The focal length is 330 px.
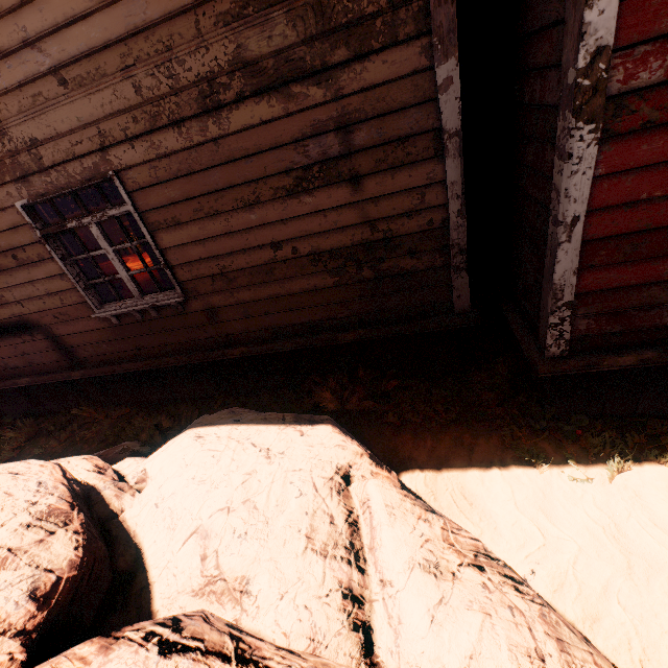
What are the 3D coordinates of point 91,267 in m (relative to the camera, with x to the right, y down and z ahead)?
(-3.17, -0.87, 4.36)

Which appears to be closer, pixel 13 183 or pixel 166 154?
pixel 166 154

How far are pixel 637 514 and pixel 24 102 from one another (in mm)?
6556

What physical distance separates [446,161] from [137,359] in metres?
4.82

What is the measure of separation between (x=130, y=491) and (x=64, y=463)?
0.96m

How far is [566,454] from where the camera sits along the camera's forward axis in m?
3.22

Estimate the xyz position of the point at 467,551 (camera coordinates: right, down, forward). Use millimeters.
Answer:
(894, 1462, 2244)

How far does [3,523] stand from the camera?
2146mm

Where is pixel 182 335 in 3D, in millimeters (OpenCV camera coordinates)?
(-2101, 22, 4621)

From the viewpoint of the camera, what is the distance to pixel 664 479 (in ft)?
9.37

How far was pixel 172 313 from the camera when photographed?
4.41 meters

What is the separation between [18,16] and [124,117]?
0.99m

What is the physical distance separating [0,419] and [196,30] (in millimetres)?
7699

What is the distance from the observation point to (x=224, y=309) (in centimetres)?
427

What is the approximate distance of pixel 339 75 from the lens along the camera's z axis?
2746 millimetres

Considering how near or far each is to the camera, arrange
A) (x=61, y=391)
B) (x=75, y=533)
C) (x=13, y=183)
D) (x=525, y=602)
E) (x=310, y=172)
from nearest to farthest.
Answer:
(x=525, y=602)
(x=75, y=533)
(x=310, y=172)
(x=13, y=183)
(x=61, y=391)

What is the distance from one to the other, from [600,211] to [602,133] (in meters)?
0.49

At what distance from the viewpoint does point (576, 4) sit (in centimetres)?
175

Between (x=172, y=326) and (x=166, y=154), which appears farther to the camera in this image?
(x=172, y=326)

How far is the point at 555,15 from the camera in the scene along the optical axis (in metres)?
1.98

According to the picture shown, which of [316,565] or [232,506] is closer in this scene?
[316,565]

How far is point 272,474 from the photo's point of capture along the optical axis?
278cm

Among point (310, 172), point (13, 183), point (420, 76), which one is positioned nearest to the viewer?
point (420, 76)
